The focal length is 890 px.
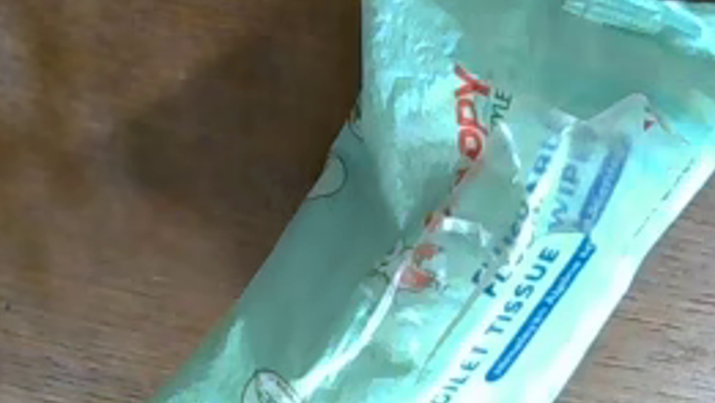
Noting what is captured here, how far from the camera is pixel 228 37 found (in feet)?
0.600

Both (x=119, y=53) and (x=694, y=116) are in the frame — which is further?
(x=119, y=53)

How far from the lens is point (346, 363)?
161 mm

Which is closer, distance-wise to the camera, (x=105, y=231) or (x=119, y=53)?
(x=119, y=53)

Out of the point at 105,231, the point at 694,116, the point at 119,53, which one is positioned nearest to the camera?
the point at 694,116

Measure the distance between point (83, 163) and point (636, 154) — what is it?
120mm

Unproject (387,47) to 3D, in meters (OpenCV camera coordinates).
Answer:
(0.005, -0.025, 0.147)

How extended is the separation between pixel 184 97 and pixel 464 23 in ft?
0.234

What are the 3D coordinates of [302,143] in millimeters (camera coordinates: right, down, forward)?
(-12, -12, 192)

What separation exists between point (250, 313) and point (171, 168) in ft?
0.146

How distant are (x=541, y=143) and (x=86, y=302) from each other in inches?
4.97

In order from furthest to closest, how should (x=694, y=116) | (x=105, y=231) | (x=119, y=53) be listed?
(x=105, y=231)
(x=119, y=53)
(x=694, y=116)

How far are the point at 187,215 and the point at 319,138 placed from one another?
37mm

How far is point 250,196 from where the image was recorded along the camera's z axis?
19.9 centimetres

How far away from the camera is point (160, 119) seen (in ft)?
0.633

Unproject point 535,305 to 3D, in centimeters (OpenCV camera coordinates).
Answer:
(3.0, 1.7, 15.3)

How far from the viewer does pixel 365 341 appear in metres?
0.159

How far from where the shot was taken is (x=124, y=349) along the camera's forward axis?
0.223 m

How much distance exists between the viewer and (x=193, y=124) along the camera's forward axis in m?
0.193

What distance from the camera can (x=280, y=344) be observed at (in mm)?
167

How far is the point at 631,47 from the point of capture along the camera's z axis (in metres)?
0.154

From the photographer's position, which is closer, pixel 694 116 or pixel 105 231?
pixel 694 116
